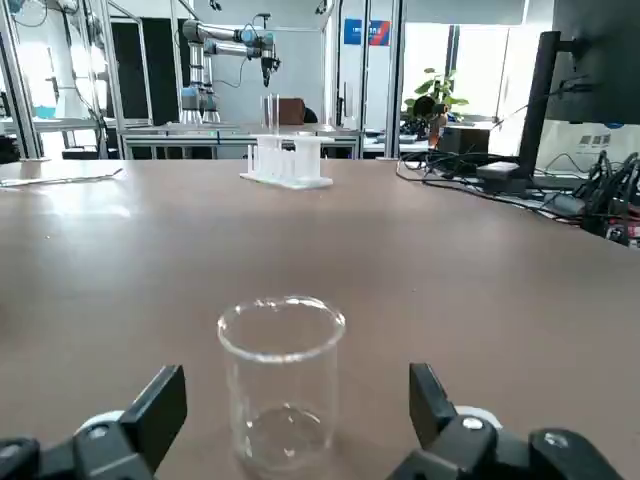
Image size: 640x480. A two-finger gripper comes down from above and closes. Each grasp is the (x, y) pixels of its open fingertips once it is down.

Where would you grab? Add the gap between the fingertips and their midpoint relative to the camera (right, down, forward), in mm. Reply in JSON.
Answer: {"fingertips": [[253, 395], [270, 353]], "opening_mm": 37, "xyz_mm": [-31, 70, 206]}

